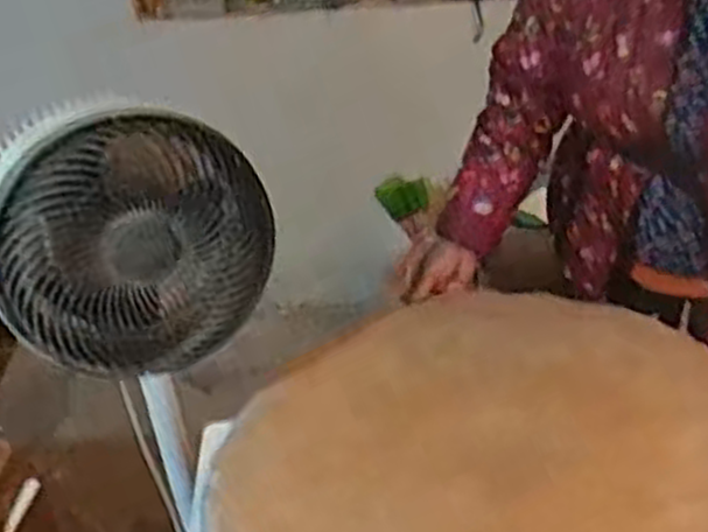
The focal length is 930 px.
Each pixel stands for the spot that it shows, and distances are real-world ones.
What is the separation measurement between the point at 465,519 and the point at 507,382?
0.725 feet

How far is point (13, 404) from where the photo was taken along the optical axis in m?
2.151

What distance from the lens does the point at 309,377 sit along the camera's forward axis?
120.6 centimetres

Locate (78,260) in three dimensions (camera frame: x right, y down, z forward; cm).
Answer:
(-27.1, -0.3, 98.2)

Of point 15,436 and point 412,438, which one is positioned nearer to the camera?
point 412,438

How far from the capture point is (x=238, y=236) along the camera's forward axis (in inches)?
41.75

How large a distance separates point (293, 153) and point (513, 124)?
4.038 feet

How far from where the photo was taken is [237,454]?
1.083 m

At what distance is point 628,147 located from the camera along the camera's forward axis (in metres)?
1.200

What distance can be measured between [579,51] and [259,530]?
2.319 ft

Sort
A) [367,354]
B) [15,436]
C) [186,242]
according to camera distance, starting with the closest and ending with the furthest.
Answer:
[186,242]
[367,354]
[15,436]

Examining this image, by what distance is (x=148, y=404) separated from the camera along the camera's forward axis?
126.3 cm

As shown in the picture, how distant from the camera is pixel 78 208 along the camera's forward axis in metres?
0.971

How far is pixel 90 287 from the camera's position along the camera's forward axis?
0.996 metres

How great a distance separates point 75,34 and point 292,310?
842mm

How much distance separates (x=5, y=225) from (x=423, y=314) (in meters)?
0.561

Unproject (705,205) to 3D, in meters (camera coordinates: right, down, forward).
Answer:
(0.465, -0.080, 1.192)

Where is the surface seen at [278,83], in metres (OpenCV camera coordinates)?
(-0.178, -0.446, 2.380)

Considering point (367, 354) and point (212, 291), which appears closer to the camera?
point (212, 291)

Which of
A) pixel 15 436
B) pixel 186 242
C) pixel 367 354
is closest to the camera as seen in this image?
pixel 186 242

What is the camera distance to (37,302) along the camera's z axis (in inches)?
38.08

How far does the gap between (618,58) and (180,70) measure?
1.377m
